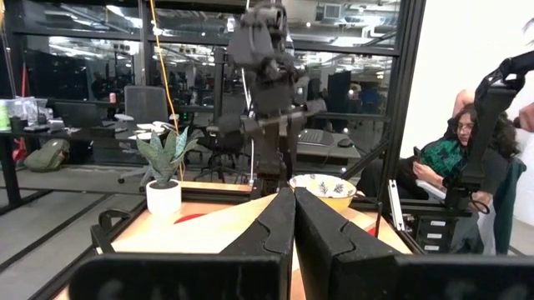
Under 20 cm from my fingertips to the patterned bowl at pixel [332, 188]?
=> no
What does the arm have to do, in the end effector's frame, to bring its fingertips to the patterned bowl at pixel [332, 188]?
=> right 11.3 cm; down 19.3 cm; forward 38.0 cm
